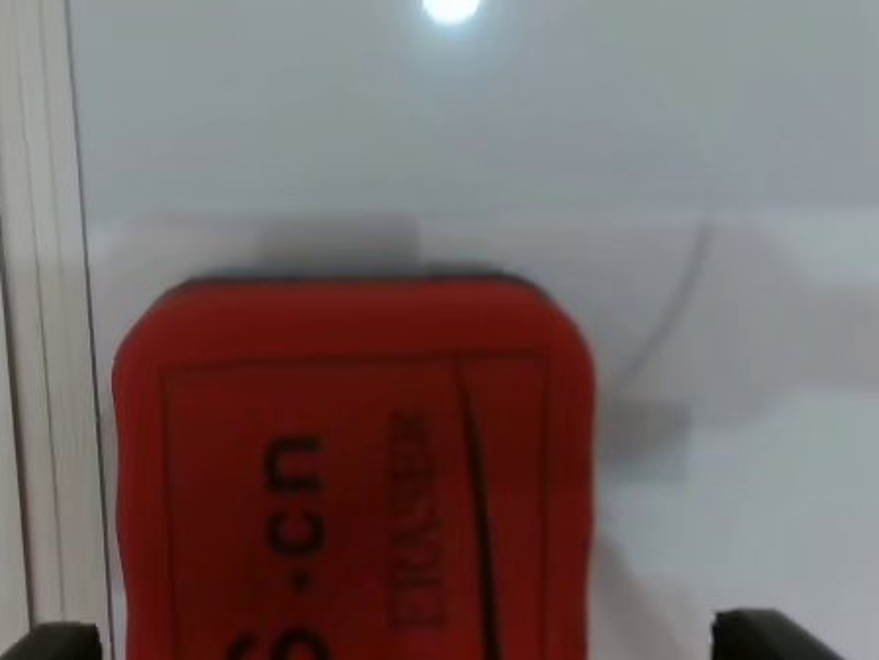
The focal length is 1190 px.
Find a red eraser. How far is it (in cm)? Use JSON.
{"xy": [353, 559], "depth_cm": 14.7}
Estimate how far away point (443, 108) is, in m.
0.16
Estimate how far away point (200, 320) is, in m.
0.14
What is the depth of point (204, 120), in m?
0.15
